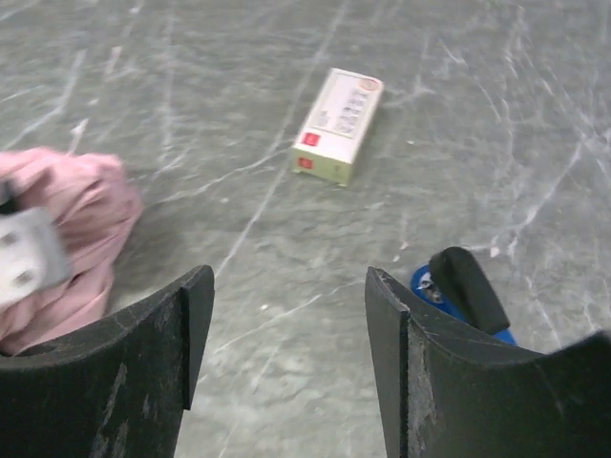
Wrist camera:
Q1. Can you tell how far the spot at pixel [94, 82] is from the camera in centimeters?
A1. About 45.1 cm.

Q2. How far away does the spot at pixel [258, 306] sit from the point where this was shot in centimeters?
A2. About 33.1 cm.

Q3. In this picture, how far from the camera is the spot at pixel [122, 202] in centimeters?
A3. About 31.9 cm.

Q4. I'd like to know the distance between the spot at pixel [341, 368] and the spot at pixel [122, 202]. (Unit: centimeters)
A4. About 20.9 cm.

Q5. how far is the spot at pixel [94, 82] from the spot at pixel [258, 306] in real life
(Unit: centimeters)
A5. About 31.9 cm.

